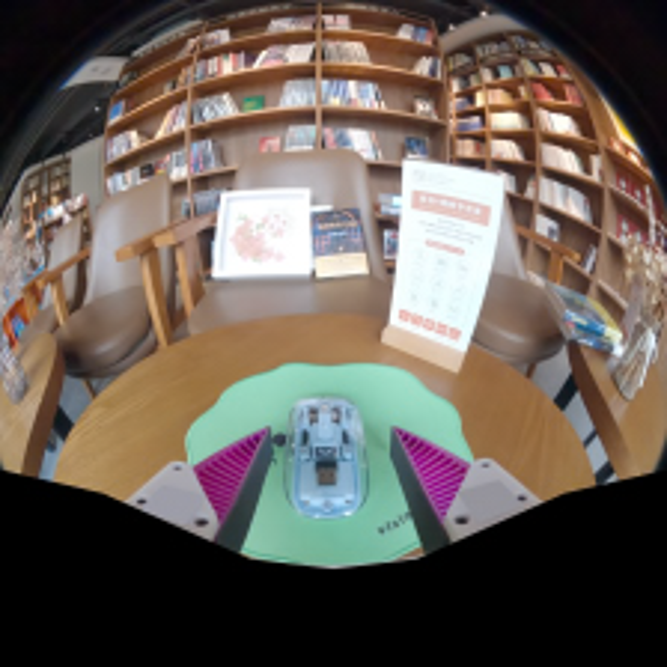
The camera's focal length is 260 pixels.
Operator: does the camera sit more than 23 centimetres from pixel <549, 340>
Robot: yes
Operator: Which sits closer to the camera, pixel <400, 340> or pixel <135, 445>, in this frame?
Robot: pixel <135, 445>
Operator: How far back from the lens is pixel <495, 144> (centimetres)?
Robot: 174.7 centimetres
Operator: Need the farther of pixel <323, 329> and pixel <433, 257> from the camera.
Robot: pixel <323, 329>
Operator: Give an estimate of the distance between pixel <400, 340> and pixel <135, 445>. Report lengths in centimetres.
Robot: 32.1 centimetres
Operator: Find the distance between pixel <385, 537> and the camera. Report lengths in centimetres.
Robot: 13.5 centimetres
